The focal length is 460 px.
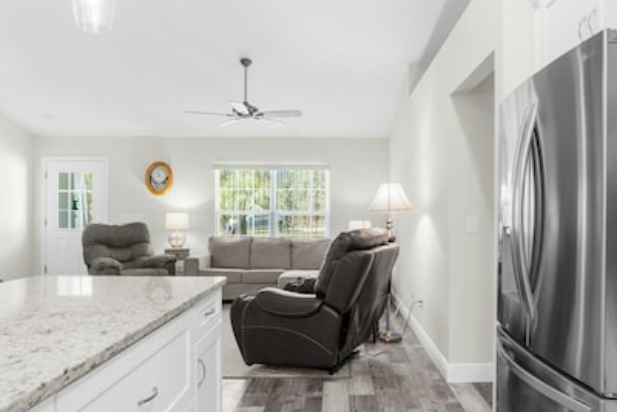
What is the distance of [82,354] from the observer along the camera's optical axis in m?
1.02

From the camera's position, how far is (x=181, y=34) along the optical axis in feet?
15.9

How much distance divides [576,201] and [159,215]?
685 centimetres

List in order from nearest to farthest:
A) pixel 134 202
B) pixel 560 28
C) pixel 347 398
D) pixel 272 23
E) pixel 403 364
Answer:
pixel 560 28
pixel 347 398
pixel 403 364
pixel 272 23
pixel 134 202

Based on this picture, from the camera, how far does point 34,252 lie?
7.52 m

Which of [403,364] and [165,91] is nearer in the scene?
[403,364]

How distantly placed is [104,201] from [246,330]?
511 cm

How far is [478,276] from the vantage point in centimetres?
310

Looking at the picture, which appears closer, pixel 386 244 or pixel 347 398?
pixel 347 398

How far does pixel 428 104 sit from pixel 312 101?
2.39 metres

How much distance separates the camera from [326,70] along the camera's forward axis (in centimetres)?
539

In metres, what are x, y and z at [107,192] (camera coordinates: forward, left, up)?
(7.52, 3.15, 0.22)

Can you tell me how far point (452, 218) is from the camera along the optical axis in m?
3.14

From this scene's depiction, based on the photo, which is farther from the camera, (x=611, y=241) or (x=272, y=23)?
(x=272, y=23)

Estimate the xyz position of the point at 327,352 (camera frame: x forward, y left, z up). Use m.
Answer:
(3.17, -0.14, -1.02)

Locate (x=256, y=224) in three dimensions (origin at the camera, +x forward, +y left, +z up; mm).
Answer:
(7436, 804, -299)

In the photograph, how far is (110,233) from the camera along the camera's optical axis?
621cm

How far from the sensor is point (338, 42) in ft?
15.7

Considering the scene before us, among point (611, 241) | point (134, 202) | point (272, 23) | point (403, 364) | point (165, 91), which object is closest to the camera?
point (611, 241)

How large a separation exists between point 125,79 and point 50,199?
9.65ft

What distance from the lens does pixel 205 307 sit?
79.3 inches

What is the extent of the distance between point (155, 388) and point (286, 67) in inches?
176

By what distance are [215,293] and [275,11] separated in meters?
3.12
